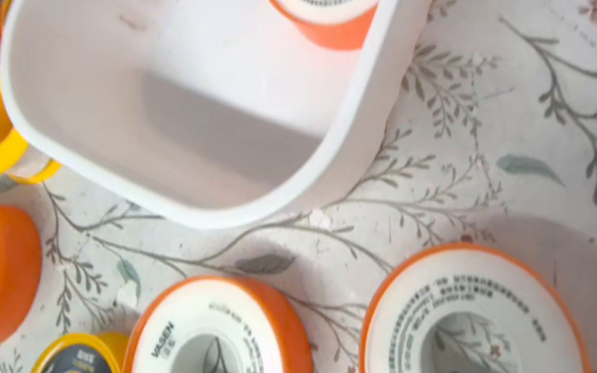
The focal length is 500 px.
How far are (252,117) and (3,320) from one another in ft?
0.506

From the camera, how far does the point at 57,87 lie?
228 mm

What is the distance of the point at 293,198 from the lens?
0.491 ft

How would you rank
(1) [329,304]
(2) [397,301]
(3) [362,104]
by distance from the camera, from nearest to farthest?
(3) [362,104], (2) [397,301], (1) [329,304]

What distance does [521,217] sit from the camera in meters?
0.181

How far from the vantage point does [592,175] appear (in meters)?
0.172

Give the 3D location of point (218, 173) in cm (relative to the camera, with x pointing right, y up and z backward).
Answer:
(-3.5, 0.7, -23.3)

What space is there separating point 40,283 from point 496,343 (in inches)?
8.81

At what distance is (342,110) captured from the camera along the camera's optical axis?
0.481ft

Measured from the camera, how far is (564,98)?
0.587 ft

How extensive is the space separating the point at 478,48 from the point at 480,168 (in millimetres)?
47

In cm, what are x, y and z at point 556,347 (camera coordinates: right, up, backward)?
(7.9, -4.5, -15.0)

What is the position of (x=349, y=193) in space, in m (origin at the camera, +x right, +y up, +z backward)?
(0.023, -0.002, -0.211)

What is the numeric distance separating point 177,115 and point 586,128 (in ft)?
0.601

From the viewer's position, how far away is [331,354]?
0.675 feet

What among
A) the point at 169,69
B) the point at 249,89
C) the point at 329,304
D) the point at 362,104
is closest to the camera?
the point at 362,104

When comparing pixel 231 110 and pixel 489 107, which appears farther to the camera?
pixel 231 110

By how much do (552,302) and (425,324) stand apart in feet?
0.134

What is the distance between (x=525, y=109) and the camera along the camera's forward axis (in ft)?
0.605

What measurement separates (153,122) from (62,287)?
90 millimetres

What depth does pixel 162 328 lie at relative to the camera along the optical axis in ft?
0.700

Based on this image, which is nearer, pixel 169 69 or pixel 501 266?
pixel 501 266

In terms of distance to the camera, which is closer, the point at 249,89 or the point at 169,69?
the point at 249,89
